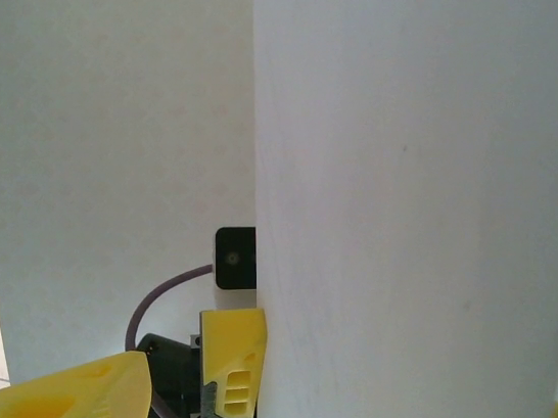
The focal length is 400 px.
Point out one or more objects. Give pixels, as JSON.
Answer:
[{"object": "sheet", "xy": [415, 225]}]

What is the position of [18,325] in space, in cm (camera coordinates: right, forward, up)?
(-51.5, 76.2, -23.1)

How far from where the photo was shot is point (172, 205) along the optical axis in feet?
2.299

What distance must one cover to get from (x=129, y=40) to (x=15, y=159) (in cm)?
31.4

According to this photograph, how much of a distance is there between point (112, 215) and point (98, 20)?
34.2 centimetres

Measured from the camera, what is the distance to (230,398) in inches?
7.21

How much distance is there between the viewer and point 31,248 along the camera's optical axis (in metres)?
0.745

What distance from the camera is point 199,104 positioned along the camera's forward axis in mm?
682

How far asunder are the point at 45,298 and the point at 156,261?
25.0 cm

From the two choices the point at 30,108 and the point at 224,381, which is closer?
the point at 224,381

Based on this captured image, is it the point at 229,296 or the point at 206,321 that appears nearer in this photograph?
the point at 206,321

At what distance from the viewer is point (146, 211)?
708 mm

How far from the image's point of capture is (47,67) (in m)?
0.712

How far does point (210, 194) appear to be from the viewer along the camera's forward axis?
2.269ft

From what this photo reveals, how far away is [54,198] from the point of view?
72.9 cm

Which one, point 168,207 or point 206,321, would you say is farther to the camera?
point 168,207

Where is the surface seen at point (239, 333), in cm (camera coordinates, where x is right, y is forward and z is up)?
(-1.7, 17.2, -5.4)

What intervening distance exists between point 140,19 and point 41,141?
287 millimetres
